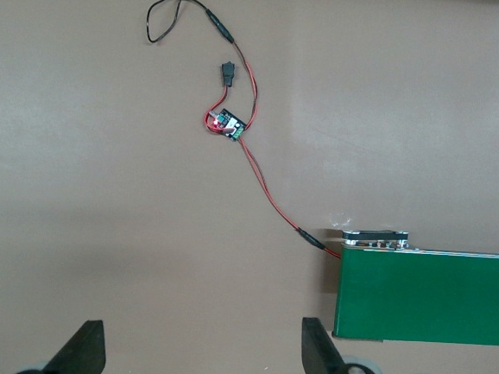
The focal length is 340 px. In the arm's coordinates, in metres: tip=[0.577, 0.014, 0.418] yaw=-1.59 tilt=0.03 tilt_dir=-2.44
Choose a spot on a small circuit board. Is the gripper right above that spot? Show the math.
Small circuit board: at (224, 120)
Where the gripper would land: (216, 209)
Error right in the image ≈ 0.017 m
Error up in the image ≈ 0.152 m
Image right, in the arm's axes = (cos(yaw), sin(yaw)) = (cos(-1.59), sin(-1.59)) = (-0.019, -1.000)
Image up, in the arm's axes = (-sin(yaw), cos(yaw)) = (1.000, -0.019)
Move = error right · image right + error up · image up = 0.017 · (-0.019, -1.000) + 0.152 · (1.000, -0.019) = (0.152, -0.020) m
Goal = tip + move = (0.577, 0.014) + (0.152, -0.020) = (0.729, -0.006) m
Length of the move = √(0.152² + (-0.020)²) = 0.153 m
Lined up (within 0.02 m)? 0.153 ≥ 0.02, so no
